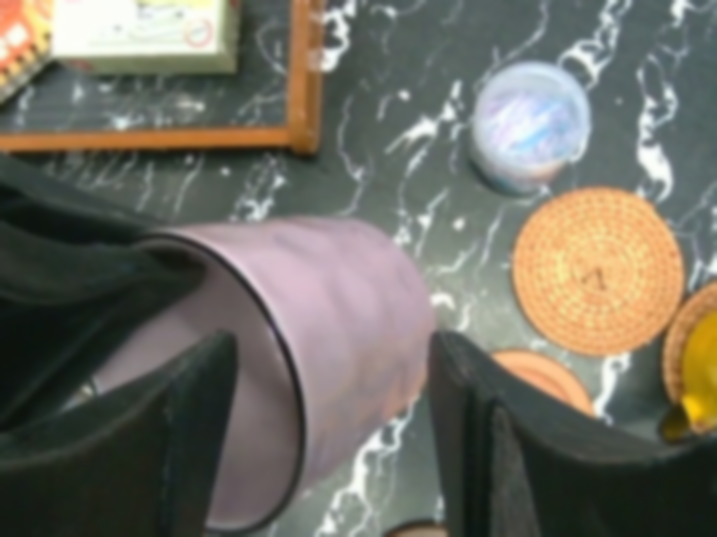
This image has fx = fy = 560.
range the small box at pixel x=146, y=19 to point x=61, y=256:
26.8 cm.
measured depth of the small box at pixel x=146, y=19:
33.7 cm.
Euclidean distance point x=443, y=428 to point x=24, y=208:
10.7 cm.
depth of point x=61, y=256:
12.2 cm.
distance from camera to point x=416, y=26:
36.1 cm.
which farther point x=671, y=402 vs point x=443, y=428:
Point x=671, y=402.
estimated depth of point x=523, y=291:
32.9 cm.
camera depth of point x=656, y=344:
32.0 cm.
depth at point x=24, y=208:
12.5 cm.
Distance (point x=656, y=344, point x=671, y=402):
3.3 cm.
